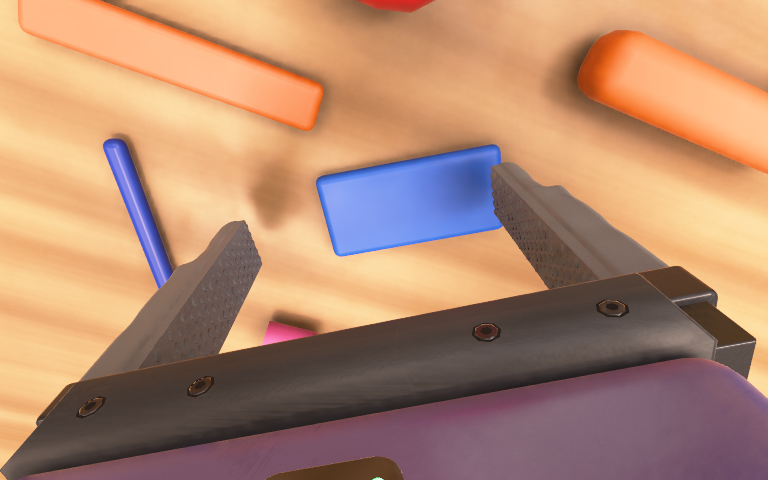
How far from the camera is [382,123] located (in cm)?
18.9

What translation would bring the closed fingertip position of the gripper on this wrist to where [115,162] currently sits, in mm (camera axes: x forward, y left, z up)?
(-1, 116, 25)

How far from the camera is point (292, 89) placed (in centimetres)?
17.3

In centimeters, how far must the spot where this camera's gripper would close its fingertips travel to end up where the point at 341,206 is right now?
2.1

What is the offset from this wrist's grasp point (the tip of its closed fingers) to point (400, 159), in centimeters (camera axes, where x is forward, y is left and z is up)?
(1.2, -1.4, 2.9)

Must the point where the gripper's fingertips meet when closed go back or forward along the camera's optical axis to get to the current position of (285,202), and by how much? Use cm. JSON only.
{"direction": "forward", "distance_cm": 2.0}

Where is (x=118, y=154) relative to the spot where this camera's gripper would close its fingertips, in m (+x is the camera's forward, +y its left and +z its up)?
(-0.002, 0.114, 0.028)

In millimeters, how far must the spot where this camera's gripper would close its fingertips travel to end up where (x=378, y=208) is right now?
16

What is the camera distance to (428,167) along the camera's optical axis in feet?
0.629

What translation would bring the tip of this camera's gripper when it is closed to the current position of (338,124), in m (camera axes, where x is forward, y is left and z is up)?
(0.003, 0.015, 0.043)

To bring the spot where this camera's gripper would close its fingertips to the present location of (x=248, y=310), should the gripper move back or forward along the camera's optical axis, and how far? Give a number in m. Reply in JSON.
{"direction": "forward", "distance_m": 0.050}

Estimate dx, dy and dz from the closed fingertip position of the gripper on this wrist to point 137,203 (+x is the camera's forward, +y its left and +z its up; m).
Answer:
(0.009, 0.112, 0.007)

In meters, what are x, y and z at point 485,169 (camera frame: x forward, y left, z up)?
(0.193, -0.048, 0.034)

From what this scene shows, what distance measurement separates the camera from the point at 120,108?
182mm

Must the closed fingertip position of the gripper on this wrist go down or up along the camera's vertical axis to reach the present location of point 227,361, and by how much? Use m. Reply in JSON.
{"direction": "down", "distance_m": 0.033}

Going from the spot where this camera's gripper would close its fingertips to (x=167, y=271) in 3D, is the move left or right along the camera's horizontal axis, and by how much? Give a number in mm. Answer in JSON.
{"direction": "left", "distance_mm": 108}

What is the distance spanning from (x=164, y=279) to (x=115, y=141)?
0.238 feet

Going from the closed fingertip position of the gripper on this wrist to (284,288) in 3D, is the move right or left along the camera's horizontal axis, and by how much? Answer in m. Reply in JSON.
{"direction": "left", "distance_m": 0.050}
